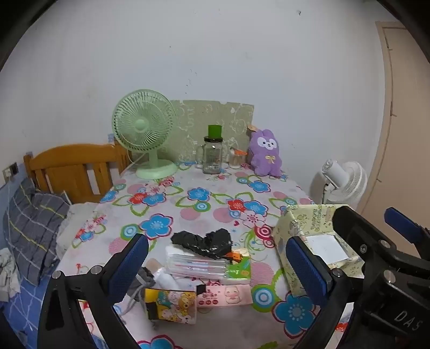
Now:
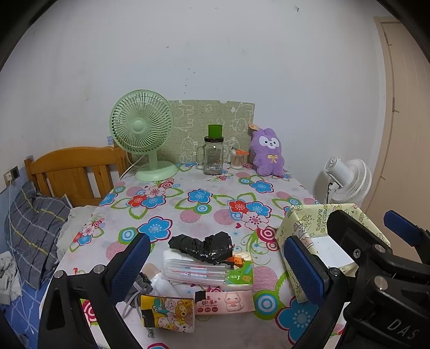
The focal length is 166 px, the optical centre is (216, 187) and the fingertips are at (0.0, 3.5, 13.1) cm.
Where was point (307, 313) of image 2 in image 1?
[301, 307]
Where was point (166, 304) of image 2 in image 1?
[170, 296]
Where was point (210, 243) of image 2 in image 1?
[211, 239]
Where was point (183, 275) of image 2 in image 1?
[186, 269]
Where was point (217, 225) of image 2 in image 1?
[216, 223]
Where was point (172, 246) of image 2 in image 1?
[175, 242]
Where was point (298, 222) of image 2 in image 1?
[294, 221]
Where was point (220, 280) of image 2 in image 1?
[220, 274]
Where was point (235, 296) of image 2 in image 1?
[234, 289]
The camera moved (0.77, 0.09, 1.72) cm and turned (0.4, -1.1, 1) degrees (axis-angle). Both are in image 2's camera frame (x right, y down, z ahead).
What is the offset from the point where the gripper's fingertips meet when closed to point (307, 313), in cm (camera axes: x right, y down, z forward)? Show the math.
In image 1: (301, 307)
Lens distortion: too large to triangulate
Estimated depth ≈ 17.8 cm
Right of the camera ≈ 14.5 cm
Down from the camera ≈ 20.3 cm
From the fingertips = (right, down, depth) - fingertips = (14.5, 20.3, 17.8) - (0.0, 3.5, 13.1) = (14.5, 16.8, 4.7) cm
Between the fingers? no
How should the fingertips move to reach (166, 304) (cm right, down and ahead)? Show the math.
In image 1: (170, 296)
Lens distortion: too large to triangulate
Estimated depth ≈ 17.2 cm
Right of the camera ≈ -6.6 cm
Down from the camera ≈ 15.4 cm
From the fingertips = (right, down, depth) - fingertips = (-6.6, 15.4, 17.2) - (0.0, 3.5, 13.1) = (-6.6, 11.9, 4.1) cm
Between the fingers? no
